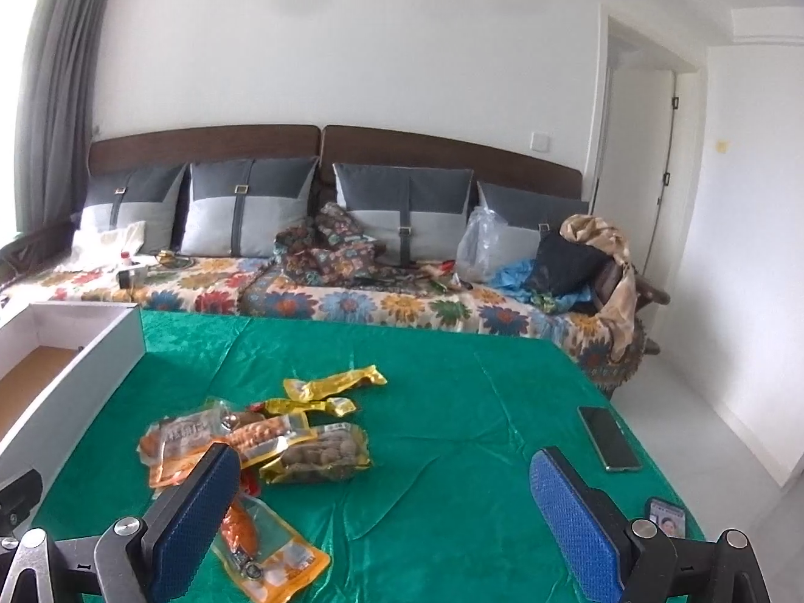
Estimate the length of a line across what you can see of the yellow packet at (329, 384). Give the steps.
Physical span ≈ 16.0 cm
Endpoints: (286, 392), (383, 376)
Span in pixels = √((383 - 286)² + (392 - 376)²) = 98 px
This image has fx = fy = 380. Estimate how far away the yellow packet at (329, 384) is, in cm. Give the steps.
Distance = focal length × physical span / span in pixels = 380 × 16.0 / 98 = 62.0 cm
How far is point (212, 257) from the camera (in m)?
1.422
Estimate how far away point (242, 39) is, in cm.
126.3
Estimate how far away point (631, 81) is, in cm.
156.1
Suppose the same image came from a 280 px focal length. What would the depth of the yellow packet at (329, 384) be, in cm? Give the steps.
Distance = focal length × physical span / span in pixels = 280 × 16.0 / 98 = 45.7 cm
